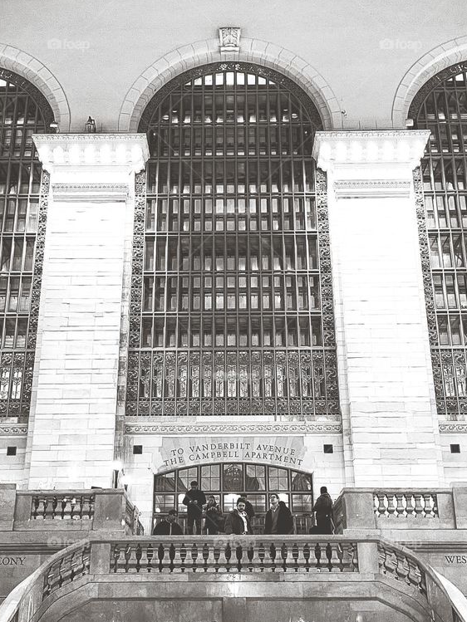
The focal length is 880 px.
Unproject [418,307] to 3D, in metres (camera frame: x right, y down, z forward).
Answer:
(4.29, -0.07, 20.60)

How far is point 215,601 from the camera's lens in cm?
1200

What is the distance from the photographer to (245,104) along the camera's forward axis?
77.4 ft

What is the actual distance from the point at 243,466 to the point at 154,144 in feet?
29.2

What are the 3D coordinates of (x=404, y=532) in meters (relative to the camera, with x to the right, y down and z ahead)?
(2.68, 3.49, 13.87)

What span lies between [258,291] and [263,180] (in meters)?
3.14

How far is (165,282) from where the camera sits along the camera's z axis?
2151cm

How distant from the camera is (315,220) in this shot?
72.6 ft

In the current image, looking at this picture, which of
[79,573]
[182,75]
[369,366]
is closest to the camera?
[79,573]

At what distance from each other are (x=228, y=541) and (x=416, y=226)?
11571mm

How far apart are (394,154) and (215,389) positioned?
739 cm

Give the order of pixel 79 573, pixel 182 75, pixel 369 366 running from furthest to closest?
pixel 182 75, pixel 369 366, pixel 79 573

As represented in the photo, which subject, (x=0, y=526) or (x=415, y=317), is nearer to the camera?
(x=0, y=526)

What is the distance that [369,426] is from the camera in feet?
63.7

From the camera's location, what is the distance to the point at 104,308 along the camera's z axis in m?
20.5

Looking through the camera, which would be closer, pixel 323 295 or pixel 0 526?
pixel 0 526

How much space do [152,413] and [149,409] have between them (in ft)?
0.42

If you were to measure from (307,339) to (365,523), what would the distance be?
7.54 meters

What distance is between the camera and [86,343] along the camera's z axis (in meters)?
20.2

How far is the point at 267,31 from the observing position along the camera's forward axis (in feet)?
77.8

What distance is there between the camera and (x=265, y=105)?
23581mm

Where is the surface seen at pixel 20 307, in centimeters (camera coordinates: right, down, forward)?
(-512, -8, 2111)

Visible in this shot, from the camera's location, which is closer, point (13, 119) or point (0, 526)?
point (0, 526)
